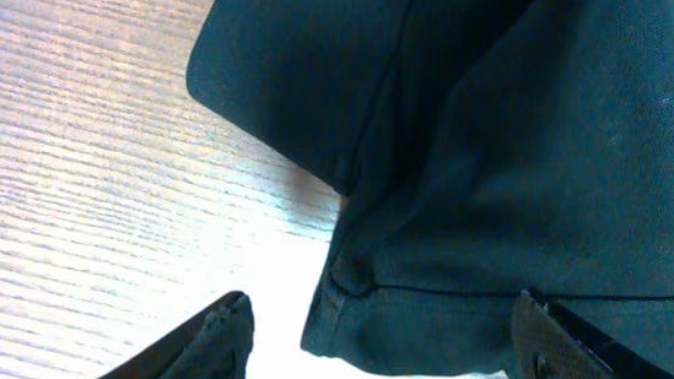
How far does the arm still need to advance before the fingertips are even with the black fabric at [518, 92] in m? Just the number.
Answer:
0.068
Before grasping the black fabric at [518, 92], what lateral and vertical alignment move is needed in m?
Answer:
right: 0.048, up: 0.035
